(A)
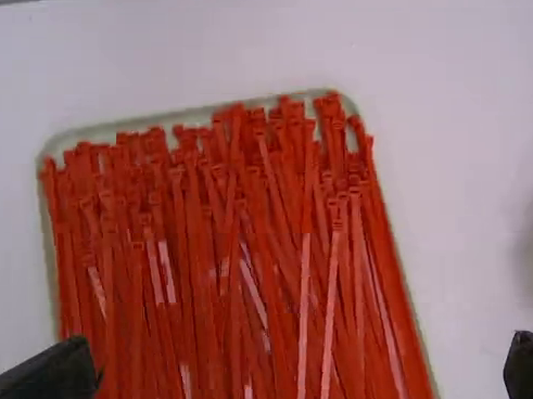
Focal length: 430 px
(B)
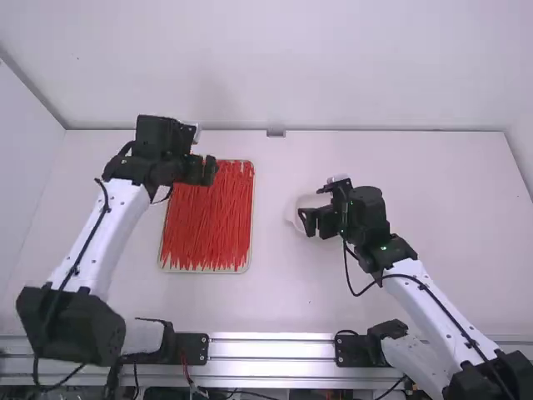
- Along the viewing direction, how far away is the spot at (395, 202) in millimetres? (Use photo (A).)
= 352
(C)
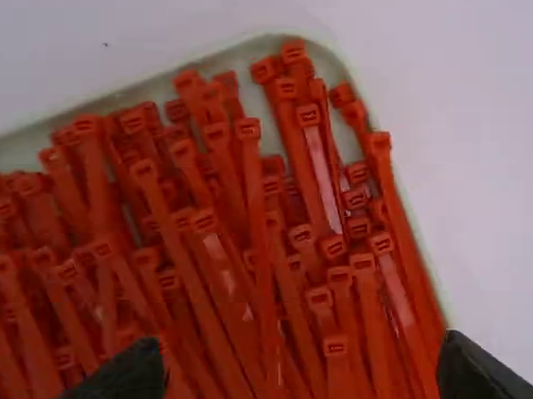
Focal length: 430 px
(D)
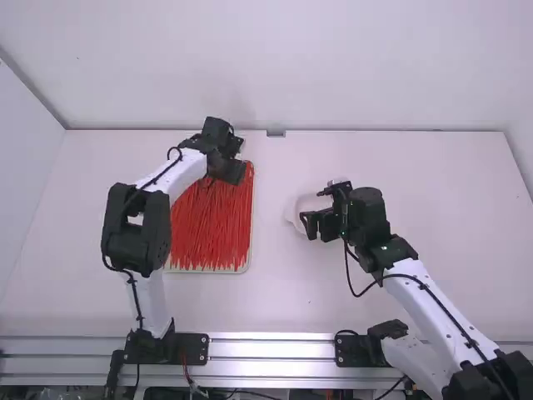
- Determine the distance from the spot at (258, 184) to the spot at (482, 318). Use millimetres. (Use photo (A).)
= 212
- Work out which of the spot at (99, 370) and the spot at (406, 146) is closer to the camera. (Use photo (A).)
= spot at (99, 370)
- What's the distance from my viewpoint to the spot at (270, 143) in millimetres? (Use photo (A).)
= 344
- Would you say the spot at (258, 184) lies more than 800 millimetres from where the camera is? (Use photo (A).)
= no
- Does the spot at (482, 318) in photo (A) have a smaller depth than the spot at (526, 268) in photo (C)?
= no
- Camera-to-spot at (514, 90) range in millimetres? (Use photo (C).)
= 177
